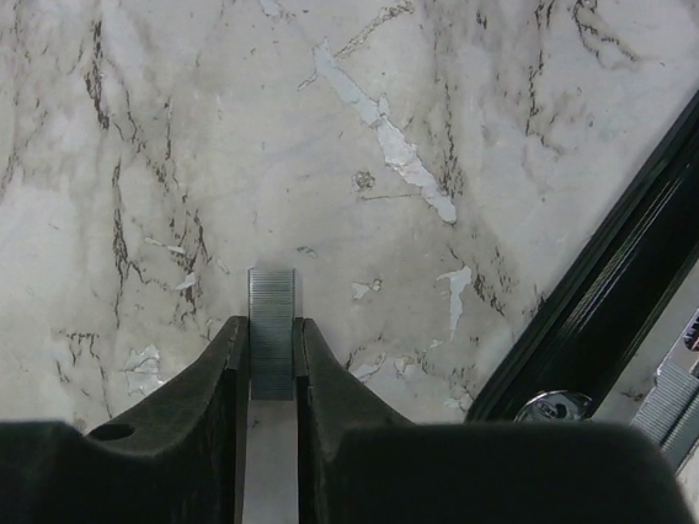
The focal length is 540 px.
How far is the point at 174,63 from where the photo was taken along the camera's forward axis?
14.7 centimetres

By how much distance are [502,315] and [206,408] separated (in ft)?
0.325

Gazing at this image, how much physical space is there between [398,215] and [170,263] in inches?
2.61

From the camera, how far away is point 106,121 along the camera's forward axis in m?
0.146

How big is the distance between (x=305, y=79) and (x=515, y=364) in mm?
98

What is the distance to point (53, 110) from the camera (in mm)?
145

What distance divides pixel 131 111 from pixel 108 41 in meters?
0.021

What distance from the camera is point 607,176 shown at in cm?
15.5

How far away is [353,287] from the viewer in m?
0.153

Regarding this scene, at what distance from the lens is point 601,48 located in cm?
15.3

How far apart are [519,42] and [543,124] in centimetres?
2.4

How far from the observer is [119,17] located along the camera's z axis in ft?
0.476

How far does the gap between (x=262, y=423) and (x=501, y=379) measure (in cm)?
6.8

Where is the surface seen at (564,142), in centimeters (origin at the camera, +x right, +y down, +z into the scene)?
(5.9, -3.3, 15.4)

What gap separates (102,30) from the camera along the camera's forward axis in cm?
14.5

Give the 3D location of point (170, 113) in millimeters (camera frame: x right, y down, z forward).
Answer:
(-51, -42, 147)

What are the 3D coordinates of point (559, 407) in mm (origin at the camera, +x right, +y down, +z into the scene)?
(55, 39, 147)

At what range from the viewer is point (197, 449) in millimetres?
64
